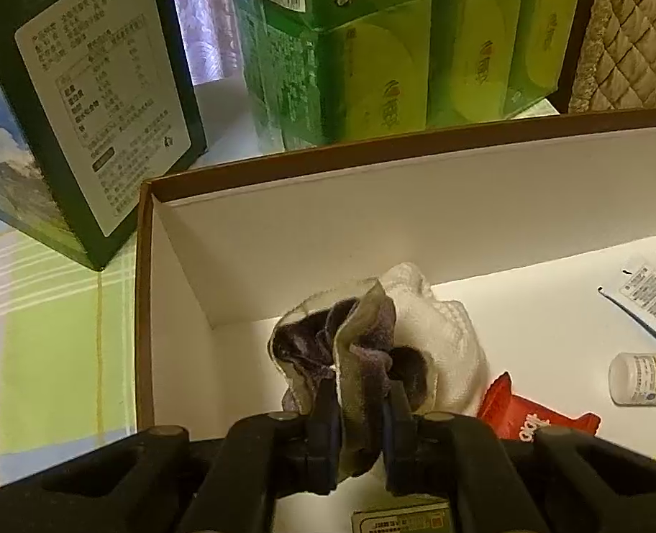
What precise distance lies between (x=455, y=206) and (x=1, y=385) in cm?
28.0

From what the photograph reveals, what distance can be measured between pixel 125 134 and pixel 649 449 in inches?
13.57

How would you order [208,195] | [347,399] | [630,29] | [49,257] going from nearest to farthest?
[347,399] < [208,195] < [49,257] < [630,29]

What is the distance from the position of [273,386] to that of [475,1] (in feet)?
0.811

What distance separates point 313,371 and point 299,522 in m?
0.128

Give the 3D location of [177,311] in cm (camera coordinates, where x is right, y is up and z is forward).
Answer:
(-6.2, -1.8, 21.6)

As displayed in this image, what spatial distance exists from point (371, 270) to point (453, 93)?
13.9cm

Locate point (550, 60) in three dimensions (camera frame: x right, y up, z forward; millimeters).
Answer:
(175, 165, 381)

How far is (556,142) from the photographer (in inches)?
8.73

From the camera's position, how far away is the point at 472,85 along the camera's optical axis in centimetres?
33.9

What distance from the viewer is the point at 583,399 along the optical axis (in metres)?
0.257

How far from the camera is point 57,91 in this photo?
237 mm

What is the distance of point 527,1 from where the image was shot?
31.1 cm

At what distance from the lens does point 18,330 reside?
301mm

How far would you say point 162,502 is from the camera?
7.6 cm

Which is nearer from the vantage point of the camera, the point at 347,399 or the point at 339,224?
the point at 347,399

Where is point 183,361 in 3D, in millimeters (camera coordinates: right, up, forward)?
(-58, -38, 210)

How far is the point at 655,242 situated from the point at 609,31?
0.237 m

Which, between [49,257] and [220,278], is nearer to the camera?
[220,278]

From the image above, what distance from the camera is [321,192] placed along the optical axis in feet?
0.733

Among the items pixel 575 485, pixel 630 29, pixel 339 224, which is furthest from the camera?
pixel 630 29

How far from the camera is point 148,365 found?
0.539 ft

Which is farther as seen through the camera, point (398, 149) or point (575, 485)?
point (398, 149)
